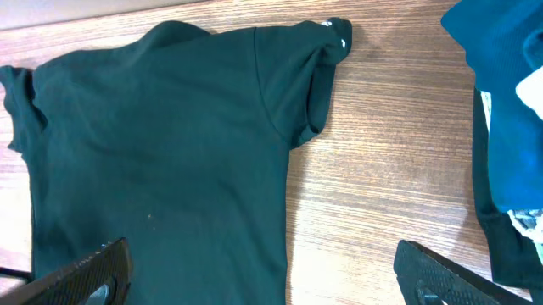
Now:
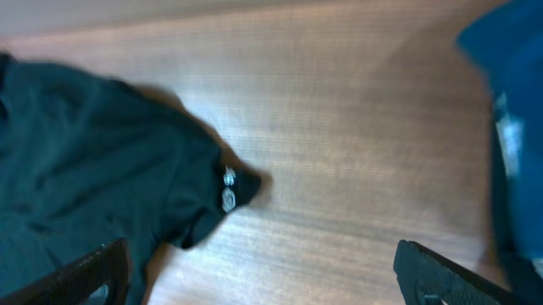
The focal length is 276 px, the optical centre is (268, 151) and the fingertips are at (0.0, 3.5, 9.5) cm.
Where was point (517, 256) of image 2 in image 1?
[496, 216]
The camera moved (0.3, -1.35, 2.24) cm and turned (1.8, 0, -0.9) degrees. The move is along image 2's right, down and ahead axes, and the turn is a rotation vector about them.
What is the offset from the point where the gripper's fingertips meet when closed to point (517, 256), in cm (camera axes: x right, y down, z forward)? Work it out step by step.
Match in image 1: (496, 216)
Lens distortion: small
Corrected for the turn = (496, 216) rotated by (-1.8, 0, 0.9) degrees = (497, 229)
Shift in y = 229 - 256 = -27 px
Pixels from centre = 229 - 151 = 78 px
Depth = (focal length × move down - pixels from centre × move ahead) / shift = (276 × (-1.35) - 78 × 2.24) / (-27) = (-372.6 - 174.72) / (-27) = -547.32 / (-27) = 20.3 cm
Right of the camera ≈ 18.5 cm
Down from the camera ≈ 7.8 cm
From the fingertips = (right, down, depth) - fingertips = (18.5, 7.8, 20.3) - (0.0, 3.5, 9.5) = (18.5, 4.3, 10.8) cm
Is that point where the fingertips would close? no
